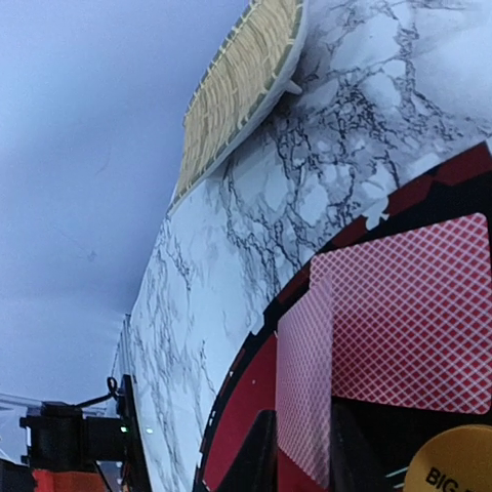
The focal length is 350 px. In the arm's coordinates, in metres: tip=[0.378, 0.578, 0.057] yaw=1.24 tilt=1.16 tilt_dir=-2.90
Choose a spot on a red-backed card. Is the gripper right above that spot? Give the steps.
Red-backed card: pixel (413, 333)
Spot straight below the gripper: (385, 413)
Offset right in the image: about 0.016 m
Offset up in the image: about 0.028 m
Image right, in the arm's axes = (cos(yaw), sin(yaw)) = (cos(1.24), sin(1.24)) = (0.325, 0.946)
Image up, in the arm's axes = (-sin(yaw), cos(yaw)) = (-0.946, 0.325)
Move = offset right * image right + offset up * image up = 0.016 * (0.325, 0.946) + 0.028 * (-0.946, 0.325) = (-0.021, 0.024) m
Target = tip + move = (0.378, 0.578) + (-0.021, 0.024) = (0.357, 0.602) m
Distance to move = sqrt((-0.021)^2 + 0.024^2) = 0.032 m
Lined up (within 0.02 m)? 0.032 >= 0.02, so no
